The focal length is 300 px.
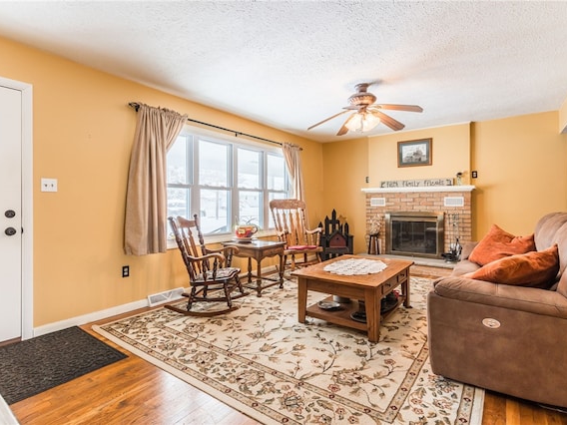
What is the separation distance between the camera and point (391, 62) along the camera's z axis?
2839 millimetres

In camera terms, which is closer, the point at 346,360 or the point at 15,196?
the point at 346,360

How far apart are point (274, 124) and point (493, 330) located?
4202mm

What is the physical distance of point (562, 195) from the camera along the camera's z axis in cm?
441

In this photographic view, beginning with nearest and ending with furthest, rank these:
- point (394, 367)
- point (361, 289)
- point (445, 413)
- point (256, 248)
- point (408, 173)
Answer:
point (445, 413)
point (394, 367)
point (361, 289)
point (256, 248)
point (408, 173)

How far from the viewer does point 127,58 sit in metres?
2.72

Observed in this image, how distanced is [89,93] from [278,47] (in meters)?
1.84

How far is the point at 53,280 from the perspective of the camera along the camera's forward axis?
2658 mm

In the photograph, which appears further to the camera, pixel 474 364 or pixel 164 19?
pixel 164 19

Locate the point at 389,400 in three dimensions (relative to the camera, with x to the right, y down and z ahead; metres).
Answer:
(0.58, 1.03, 1.66)

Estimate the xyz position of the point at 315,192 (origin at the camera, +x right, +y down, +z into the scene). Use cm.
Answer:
(68, -43, 639)

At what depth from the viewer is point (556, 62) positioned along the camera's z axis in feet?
9.49

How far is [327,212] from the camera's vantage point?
6602 millimetres

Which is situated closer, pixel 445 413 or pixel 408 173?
pixel 445 413

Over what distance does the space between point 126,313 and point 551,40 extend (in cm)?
453

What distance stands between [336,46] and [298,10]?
59cm

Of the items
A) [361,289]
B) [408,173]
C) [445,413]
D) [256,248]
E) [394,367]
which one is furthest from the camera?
[408,173]

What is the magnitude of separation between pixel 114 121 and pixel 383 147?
14.8 ft

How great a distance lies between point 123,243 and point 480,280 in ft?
10.2

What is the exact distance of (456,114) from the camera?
454cm

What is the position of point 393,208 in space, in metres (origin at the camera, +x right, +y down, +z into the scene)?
(2.05, -0.09, 5.65)

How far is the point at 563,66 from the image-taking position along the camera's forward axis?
9.78 ft

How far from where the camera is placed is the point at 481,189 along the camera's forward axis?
4.99 metres
